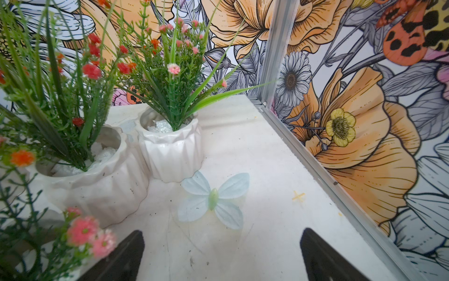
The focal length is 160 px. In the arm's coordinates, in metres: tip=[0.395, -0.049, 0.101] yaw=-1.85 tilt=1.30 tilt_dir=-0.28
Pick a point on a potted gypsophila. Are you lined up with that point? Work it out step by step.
Potted gypsophila: at (58, 84)
Where the gripper would land if lowered straight down: (218, 275)
Error right in the image ≈ -0.132 m
Error up in the image ≈ 0.085 m
Image right, in the arm's axes = (cos(yaw), sin(yaw)) = (cos(-1.85), sin(-1.85)) = (-0.276, -0.961)
Image up, in the arm's axes = (-sin(yaw), cos(yaw)) = (0.961, -0.276)
Move = error right · image right + error up · image up = -0.132 · (-0.276, -0.961) + 0.085 · (0.961, -0.276) = (0.118, 0.103) m
Goal = tip + move = (0.395, -0.049) + (0.118, 0.103) = (0.513, 0.054) m
Distance to move = √(0.118² + 0.103²) = 0.157 m
Lined up (within 0.02 m)? 0.157 ≥ 0.02, so no
